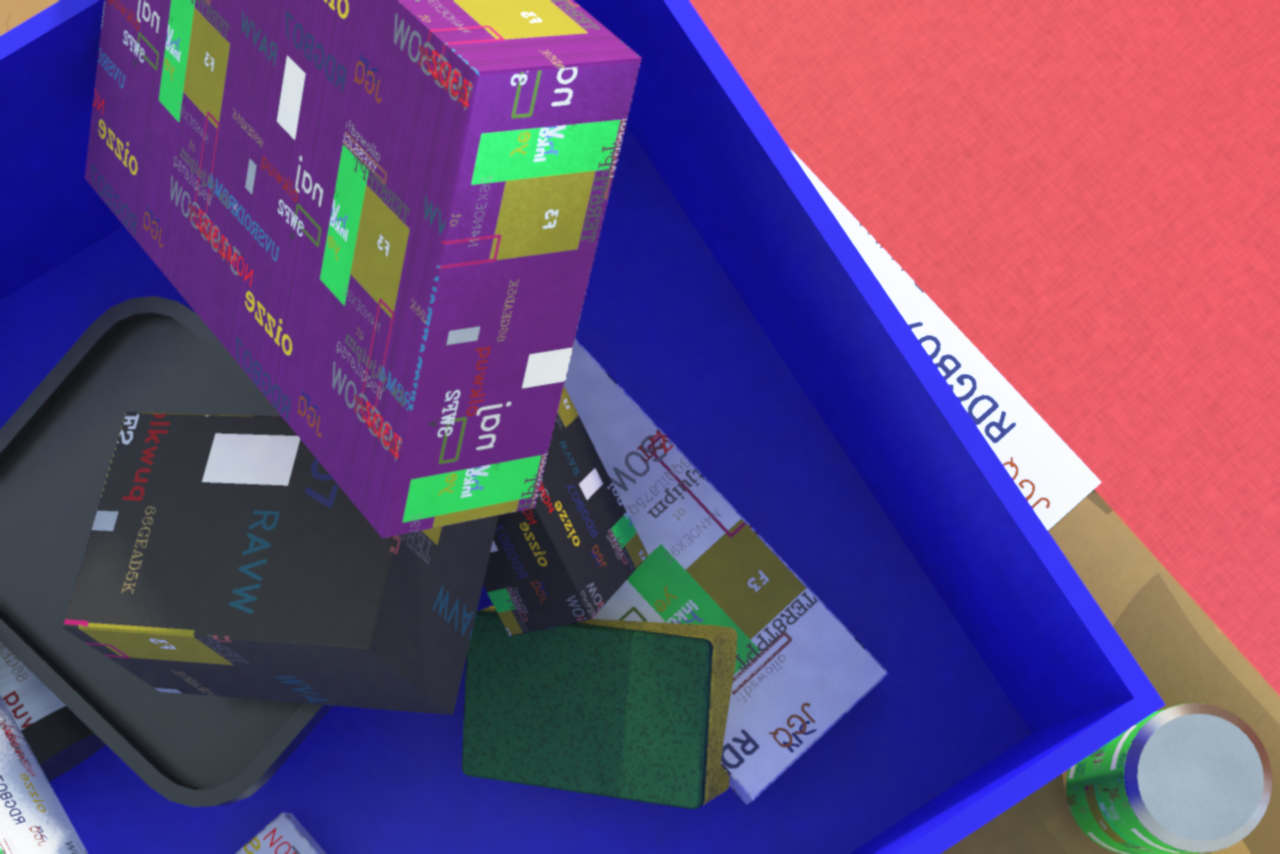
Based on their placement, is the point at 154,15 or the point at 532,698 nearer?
the point at 154,15

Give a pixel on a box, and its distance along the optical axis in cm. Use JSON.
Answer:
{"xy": [269, 574], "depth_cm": 84.7}

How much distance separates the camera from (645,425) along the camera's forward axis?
0.984 m

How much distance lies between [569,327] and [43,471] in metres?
0.321

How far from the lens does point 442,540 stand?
0.866 metres

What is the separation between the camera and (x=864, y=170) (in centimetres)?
189.6

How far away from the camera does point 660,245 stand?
1064 mm

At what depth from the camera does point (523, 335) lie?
2.421 ft

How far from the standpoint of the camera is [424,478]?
0.749 metres

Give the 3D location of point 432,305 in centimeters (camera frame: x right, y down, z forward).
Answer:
(-5.9, -3.4, 71.1)

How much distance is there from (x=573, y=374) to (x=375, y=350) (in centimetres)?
25.2

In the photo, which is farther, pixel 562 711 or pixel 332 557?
pixel 562 711

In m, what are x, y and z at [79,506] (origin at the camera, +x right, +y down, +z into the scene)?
(-0.218, 0.031, 0.978)

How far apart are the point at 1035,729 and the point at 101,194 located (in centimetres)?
42.5

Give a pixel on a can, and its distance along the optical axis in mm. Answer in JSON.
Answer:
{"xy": [1173, 784], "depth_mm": 895}

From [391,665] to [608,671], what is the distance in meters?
0.138

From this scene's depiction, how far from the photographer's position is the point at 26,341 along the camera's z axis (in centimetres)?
105.7

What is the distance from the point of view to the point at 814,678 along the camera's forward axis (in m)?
0.967

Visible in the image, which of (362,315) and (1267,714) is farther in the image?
(1267,714)
